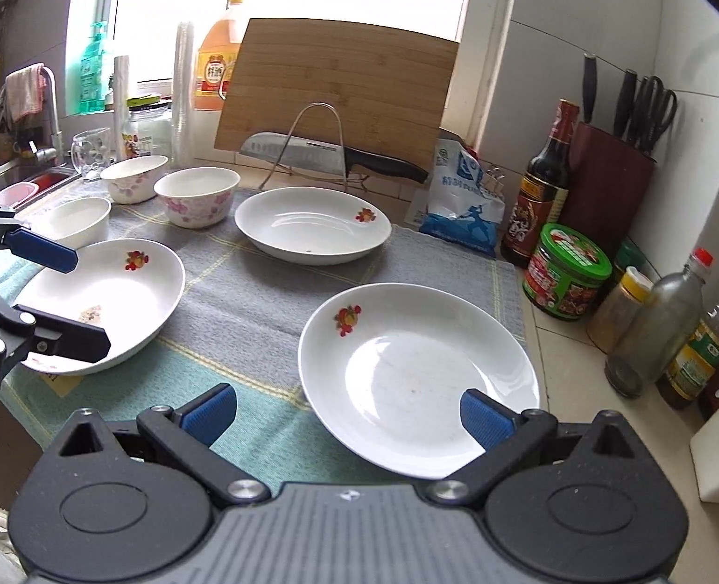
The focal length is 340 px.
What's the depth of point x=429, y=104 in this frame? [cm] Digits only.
45.5

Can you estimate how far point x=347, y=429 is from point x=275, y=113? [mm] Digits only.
481

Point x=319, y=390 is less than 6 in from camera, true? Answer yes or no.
no

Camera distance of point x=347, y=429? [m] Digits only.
0.200

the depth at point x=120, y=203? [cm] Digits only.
41.7

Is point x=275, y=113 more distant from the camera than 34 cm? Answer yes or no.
yes

